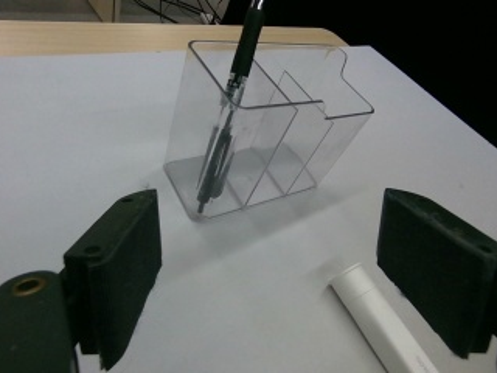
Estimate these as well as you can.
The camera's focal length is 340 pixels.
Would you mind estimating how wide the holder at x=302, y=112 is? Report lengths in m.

Roughly 0.132 m.

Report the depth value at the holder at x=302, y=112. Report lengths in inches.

Its depth is about 7.6 in.

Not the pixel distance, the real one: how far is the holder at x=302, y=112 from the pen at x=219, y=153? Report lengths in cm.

My estimate is 5.3 cm.

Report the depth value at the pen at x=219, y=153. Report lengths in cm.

Depth: 18.8 cm.

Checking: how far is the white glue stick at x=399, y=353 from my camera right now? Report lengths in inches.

7.7 in, roughly.

